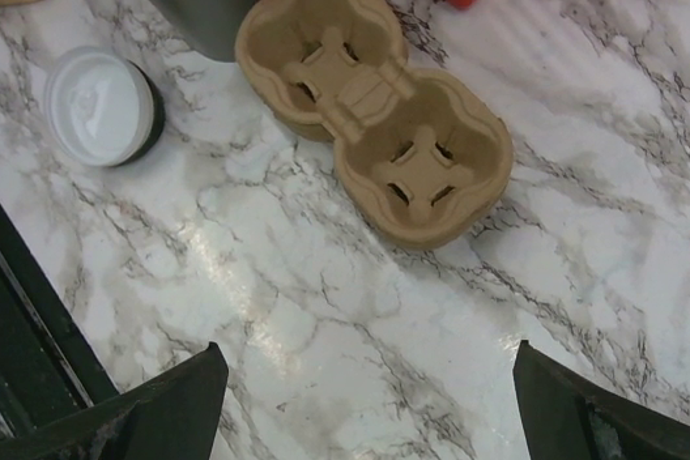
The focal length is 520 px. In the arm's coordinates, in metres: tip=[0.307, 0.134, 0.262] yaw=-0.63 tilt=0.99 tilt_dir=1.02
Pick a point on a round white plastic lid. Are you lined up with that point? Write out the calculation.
Round white plastic lid: pixel (99, 97)
Where the gripper would land if lowered vertically: (420, 357)
Error right in the picture ≈ -0.259 m
Error up in the picture ≈ 0.215 m
Picture right, in the arm's axes = (cos(yaw), sin(yaw)) = (cos(-0.63), sin(-0.63)) = (0.808, -0.589)
Picture up, in the arm's axes = (-sin(yaw), cos(yaw)) = (0.589, 0.808)
Move = error right × picture right + error up × picture up = -0.259 × (0.808, -0.589) + 0.215 × (0.589, 0.808) = (-0.083, 0.326) m
Target = tip + move = (0.307, 0.134) + (-0.083, 0.326) = (0.224, 0.460) m
Length of the move = √((-0.083)² + 0.326²) = 0.336 m
Lined up (within 0.02 m)? 0.336 ≥ 0.02, so no
